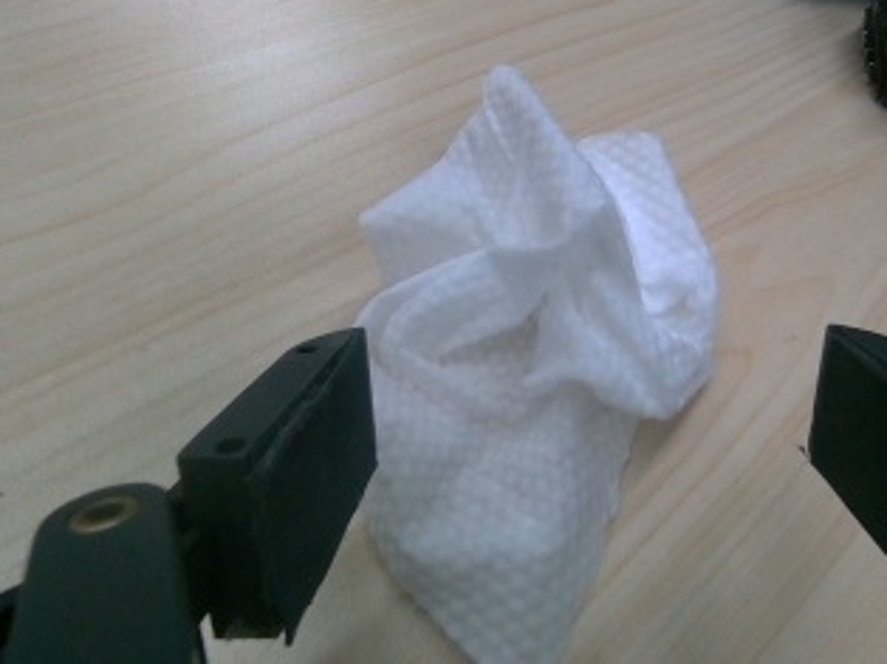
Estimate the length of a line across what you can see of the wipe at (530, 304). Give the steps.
Physical size ~ 11.2 cm
Endpoints: (390, 573), (621, 132)
Size in the image = sqrt((621 - 390)**2 + (573 - 132)**2) = 498 px
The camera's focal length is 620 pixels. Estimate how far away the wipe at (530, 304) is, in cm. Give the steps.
Distance from the camera = focal length * physical size / size in the image = 620 * 11.2 / 498 = 13.9 cm
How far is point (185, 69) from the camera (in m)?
0.175
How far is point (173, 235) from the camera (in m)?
0.148
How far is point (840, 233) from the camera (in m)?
0.192
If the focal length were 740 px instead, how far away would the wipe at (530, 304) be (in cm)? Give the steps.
Distance from the camera = focal length * physical size / size in the image = 740 * 11.2 / 498 = 16.6 cm
